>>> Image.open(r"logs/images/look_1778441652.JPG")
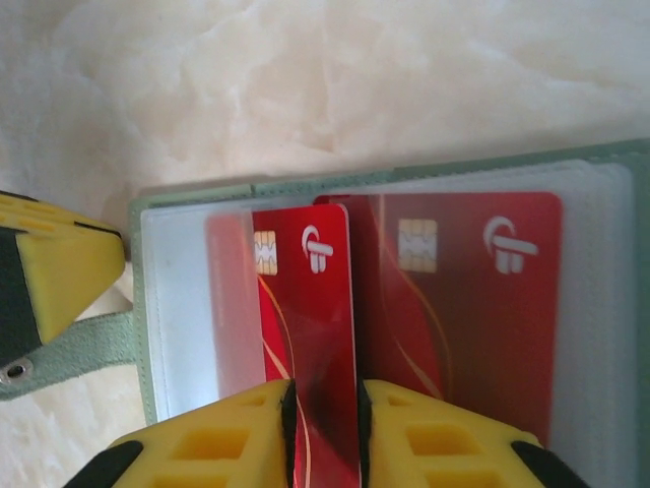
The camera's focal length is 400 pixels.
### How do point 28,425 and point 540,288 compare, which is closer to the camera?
point 540,288

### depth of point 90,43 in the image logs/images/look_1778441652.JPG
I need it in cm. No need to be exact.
15

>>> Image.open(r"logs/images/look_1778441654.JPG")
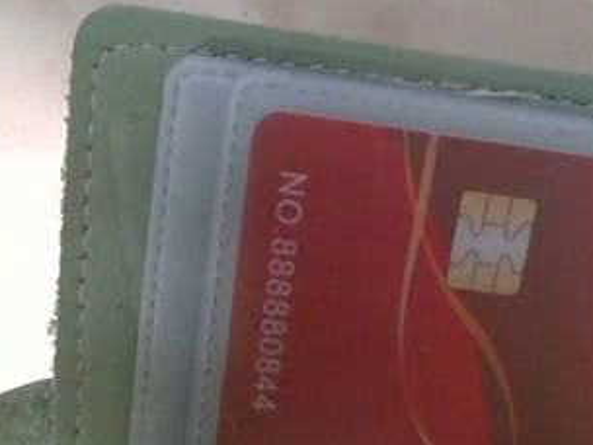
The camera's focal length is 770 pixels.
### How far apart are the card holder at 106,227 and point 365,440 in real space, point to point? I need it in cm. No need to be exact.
4

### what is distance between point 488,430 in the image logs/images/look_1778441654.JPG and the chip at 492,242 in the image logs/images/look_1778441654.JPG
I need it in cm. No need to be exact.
2

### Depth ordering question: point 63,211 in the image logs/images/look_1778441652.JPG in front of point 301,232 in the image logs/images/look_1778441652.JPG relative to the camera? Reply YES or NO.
NO

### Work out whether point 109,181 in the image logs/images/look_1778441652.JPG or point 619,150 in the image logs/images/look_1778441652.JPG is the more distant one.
point 109,181 in the image logs/images/look_1778441652.JPG

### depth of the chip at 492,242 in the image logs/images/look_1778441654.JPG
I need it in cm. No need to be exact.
8

